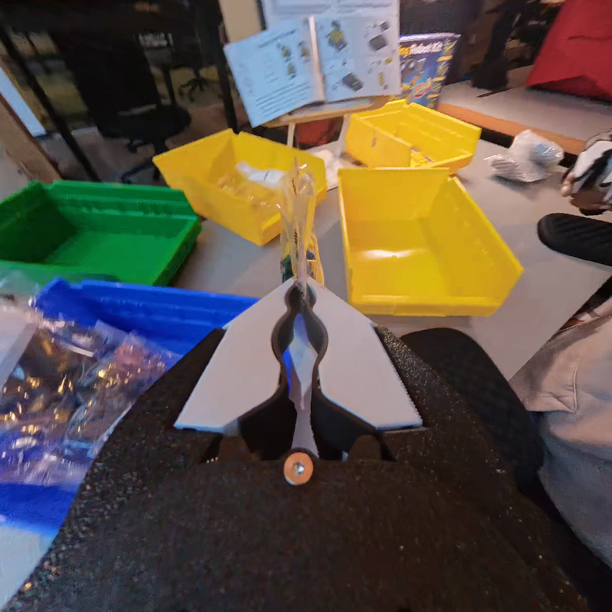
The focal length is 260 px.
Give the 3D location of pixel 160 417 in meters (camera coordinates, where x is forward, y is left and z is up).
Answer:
(0.065, 0.037, -0.028)

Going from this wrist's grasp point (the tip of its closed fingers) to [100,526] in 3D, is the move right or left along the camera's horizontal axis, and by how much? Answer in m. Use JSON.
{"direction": "left", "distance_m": 0.037}

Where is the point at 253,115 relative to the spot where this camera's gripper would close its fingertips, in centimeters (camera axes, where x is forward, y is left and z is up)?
(33.8, 10.1, 35.0)

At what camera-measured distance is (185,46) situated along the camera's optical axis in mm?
1596

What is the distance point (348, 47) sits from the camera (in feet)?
1.626

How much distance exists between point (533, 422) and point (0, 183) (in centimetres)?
351.2

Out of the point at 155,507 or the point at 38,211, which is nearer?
the point at 155,507

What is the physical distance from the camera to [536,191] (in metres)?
0.624

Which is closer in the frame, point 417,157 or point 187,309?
point 187,309

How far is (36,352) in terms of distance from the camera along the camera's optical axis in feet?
0.789

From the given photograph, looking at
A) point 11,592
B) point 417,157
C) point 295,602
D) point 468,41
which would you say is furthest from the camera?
point 468,41

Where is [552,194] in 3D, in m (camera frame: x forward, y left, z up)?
(0.614, -0.589, 0.266)

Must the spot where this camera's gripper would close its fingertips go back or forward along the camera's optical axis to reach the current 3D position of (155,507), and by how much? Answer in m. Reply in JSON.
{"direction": "back", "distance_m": 0.106}

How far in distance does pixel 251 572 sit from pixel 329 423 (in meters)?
0.038

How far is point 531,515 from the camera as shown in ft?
0.966

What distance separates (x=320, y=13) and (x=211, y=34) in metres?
1.406

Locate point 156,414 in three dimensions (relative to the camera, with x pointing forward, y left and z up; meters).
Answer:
(0.066, 0.039, -0.028)

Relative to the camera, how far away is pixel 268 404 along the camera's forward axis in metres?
0.069

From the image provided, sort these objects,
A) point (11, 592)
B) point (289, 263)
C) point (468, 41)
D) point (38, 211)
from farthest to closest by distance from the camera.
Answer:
point (468, 41) → point (38, 211) → point (11, 592) → point (289, 263)

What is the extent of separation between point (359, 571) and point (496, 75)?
5.019 ft

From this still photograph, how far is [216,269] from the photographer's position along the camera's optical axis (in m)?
0.470

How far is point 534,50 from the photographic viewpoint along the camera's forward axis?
1255 millimetres

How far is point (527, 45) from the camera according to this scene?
1242mm

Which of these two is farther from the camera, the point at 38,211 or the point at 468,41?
the point at 468,41

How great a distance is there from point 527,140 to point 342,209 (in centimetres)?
58.5

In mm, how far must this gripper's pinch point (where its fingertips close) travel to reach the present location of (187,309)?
211
